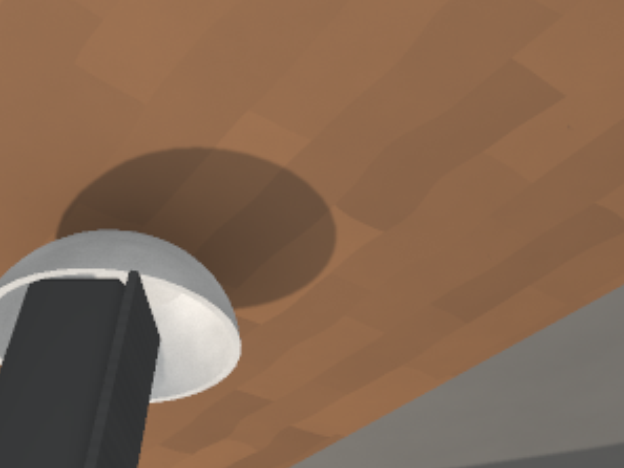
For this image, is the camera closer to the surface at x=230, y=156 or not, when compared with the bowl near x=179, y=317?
yes

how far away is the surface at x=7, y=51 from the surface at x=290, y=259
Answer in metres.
0.129 metres

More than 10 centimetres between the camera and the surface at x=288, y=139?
yes

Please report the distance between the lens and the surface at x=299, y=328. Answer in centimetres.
32.8 centimetres

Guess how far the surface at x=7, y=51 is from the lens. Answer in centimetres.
20.9 centimetres

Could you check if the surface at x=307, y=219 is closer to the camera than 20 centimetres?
no

